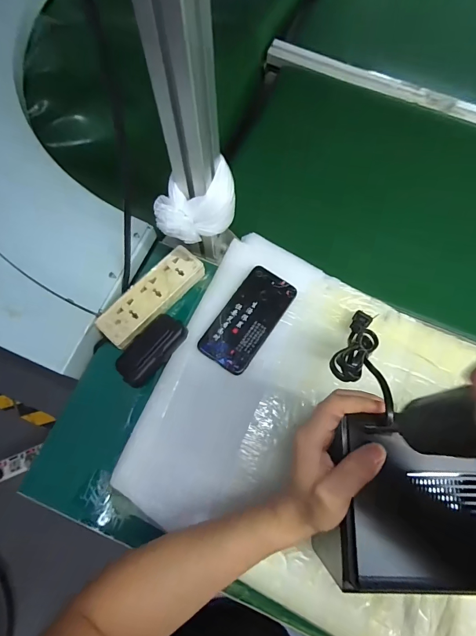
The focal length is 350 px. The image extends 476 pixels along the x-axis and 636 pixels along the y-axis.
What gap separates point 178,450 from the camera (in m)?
0.459

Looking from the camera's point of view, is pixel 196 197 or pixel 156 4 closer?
pixel 156 4

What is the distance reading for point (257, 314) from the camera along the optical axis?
1.663 ft

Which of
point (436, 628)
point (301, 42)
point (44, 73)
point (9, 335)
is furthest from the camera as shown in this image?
point (301, 42)

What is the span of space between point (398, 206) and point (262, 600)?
2.387ft

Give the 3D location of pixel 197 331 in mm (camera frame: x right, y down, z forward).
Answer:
(-56, 20, 505)

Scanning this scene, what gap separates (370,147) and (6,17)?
0.723 metres

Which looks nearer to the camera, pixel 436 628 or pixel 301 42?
pixel 436 628

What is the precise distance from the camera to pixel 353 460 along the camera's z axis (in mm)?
266

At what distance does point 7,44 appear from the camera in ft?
2.325

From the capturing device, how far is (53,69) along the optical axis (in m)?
0.772

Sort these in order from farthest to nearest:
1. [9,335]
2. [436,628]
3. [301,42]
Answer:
[301,42], [9,335], [436,628]

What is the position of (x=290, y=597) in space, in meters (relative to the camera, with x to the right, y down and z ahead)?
(0.064, 0.337, 0.400)

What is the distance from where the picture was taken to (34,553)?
1.227 meters

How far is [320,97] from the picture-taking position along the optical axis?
28.42 inches

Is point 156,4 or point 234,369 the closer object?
point 156,4

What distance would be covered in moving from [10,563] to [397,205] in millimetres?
1619

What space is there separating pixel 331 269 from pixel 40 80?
2.301 ft

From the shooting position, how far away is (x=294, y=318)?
1.673 feet

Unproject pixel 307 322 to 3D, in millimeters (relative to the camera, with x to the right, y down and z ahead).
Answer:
(101, 8, 509)

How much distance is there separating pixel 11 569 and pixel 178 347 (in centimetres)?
130.0

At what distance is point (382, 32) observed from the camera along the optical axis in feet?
2.730

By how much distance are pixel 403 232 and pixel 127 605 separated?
2.512 ft
